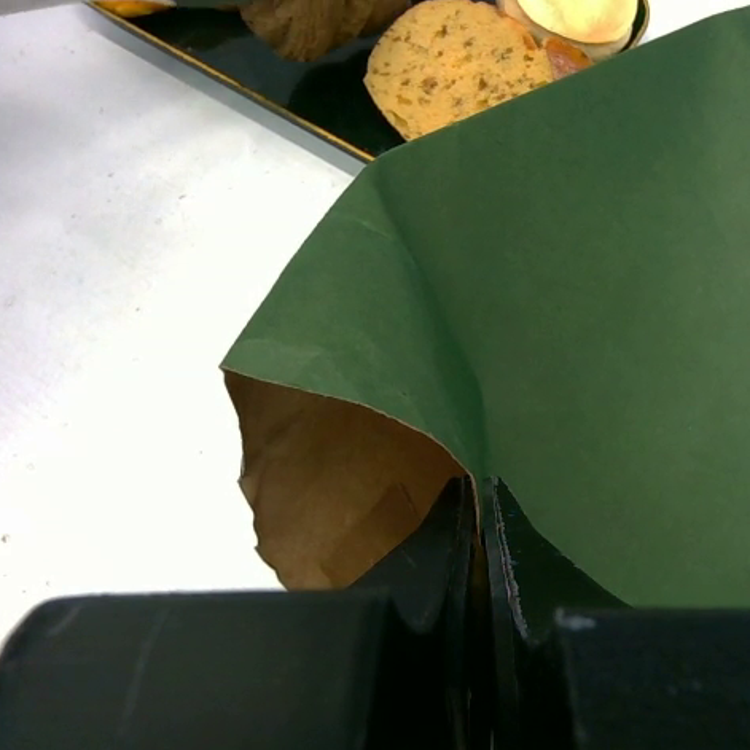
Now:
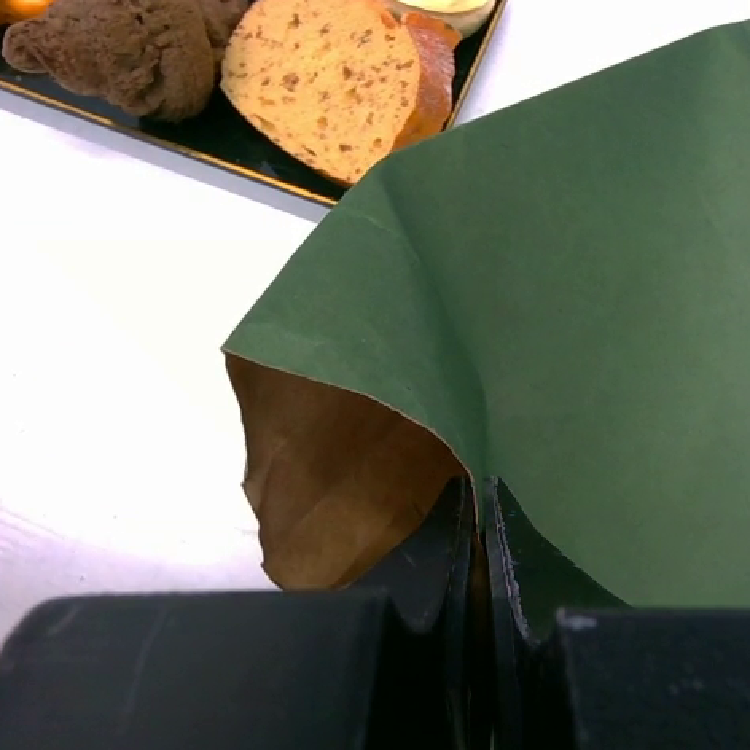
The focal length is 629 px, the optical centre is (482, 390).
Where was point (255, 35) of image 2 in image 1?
[403, 39]
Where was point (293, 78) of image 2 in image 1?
[432, 82]
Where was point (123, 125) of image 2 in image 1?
[271, 103]
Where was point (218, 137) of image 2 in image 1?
[353, 126]
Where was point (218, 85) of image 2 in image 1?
[361, 76]
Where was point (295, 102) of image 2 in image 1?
[430, 104]
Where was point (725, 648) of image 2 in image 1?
on the gripper
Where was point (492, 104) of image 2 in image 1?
hidden
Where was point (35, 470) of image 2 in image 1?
[138, 398]
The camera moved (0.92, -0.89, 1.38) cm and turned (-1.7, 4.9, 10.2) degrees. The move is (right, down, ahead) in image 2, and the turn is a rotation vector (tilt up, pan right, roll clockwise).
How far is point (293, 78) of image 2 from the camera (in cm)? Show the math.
Same point in image 1: (432, 82)
Lens distortion: small
Without the rotation = (432, 82) rotated by (1.7, -4.9, -10.2) degrees = (319, 73)
Disparity in x = 319 - 293 = 26 px
Pixels from centre = 319 - 482 = -163 px
Depth = (focal length * move right - pixels from centre * move ahead) / disparity = (629 * 0.92 - (-163) * 1.38) / 26 = (578.68 - (-224.94)) / 26 = 803.62 / 26 = 30.9 cm
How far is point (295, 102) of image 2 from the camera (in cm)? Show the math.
Same point in image 1: (430, 104)
Lens distortion: small
Without the rotation = (430, 104) rotated by (1.7, -4.9, -10.2) degrees = (321, 96)
Disparity in x = 321 - 295 = 26 px
Pixels from centre = 321 - 482 = -161 px
Depth = (focal length * move right - pixels from centre * move ahead) / disparity = (629 * 0.92 - (-161) * 1.38) / 26 = (578.68 - (-222.18)) / 26 = 800.86 / 26 = 30.8 cm
